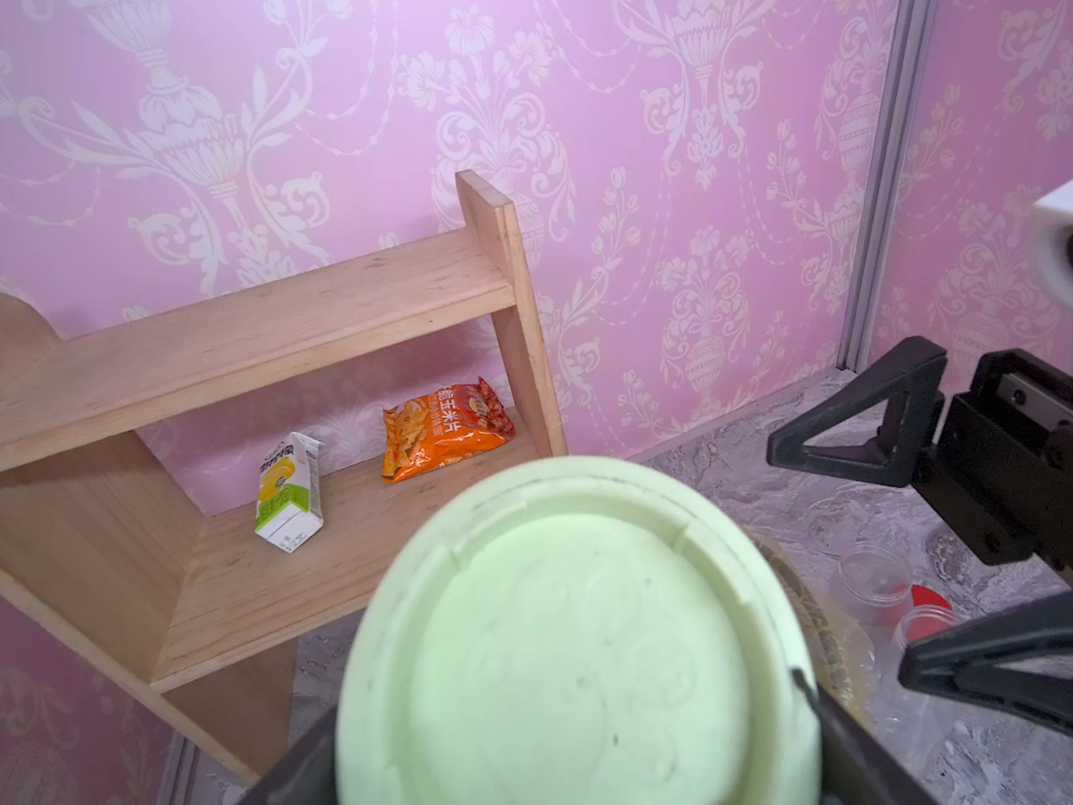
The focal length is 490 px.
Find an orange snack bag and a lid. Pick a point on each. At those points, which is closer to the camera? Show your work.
Orange snack bag: pixel (454, 423), depth: about 54.5 cm
Lid: pixel (577, 719), depth: about 7.8 cm
Depths: 7.8 < 54.5
Answer: lid
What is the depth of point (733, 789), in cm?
7.5
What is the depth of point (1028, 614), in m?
0.13
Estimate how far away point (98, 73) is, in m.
0.42
